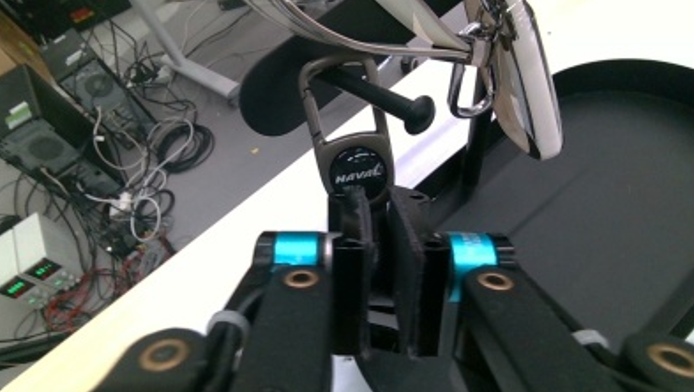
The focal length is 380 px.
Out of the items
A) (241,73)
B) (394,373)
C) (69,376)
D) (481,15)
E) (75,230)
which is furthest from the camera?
(241,73)

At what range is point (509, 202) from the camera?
10.56 inches

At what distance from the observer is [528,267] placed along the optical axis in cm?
24.2

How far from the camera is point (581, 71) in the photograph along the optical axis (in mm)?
290

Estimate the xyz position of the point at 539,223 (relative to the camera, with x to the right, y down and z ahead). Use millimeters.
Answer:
(127, 18, 256)

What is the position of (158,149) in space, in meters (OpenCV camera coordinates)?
(-0.684, -0.169, 1.368)

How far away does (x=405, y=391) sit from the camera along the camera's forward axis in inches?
8.68

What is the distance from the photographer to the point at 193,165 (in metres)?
1.294

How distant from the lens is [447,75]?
0.367 meters

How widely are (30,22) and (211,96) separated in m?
1.278

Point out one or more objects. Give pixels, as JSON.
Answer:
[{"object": "key fob", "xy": [359, 166]}]

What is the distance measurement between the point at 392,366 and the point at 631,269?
0.152 m

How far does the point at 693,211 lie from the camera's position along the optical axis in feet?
0.785

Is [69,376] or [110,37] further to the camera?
[110,37]

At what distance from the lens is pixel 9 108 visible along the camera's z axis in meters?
1.104

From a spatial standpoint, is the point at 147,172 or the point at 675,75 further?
the point at 147,172

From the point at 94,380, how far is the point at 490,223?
317 mm

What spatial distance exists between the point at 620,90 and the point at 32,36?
8.560 ft
